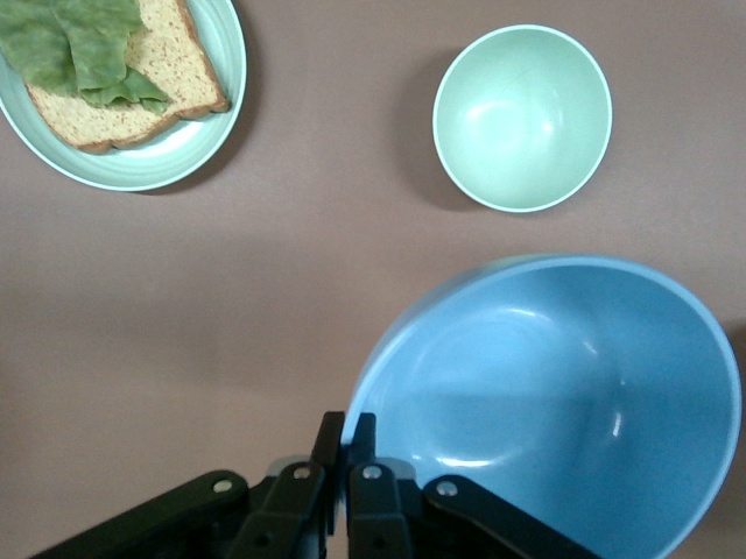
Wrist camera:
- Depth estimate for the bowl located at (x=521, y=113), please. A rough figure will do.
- 0.38 m
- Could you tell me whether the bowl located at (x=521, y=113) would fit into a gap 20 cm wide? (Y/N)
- Y
